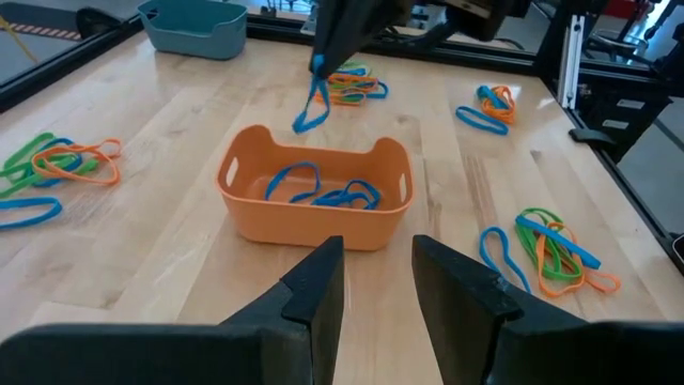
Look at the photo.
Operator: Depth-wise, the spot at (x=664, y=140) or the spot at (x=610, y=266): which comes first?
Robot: For the spot at (x=664, y=140) versus the spot at (x=610, y=266), closer to the camera is the spot at (x=610, y=266).
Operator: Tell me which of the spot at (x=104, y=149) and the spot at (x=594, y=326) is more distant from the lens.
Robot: In this photo, of the spot at (x=104, y=149) and the spot at (x=594, y=326), the more distant one is the spot at (x=104, y=149).
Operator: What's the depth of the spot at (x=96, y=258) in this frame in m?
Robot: From the viewpoint of this photo, the spot at (x=96, y=258) is 0.27 m away.
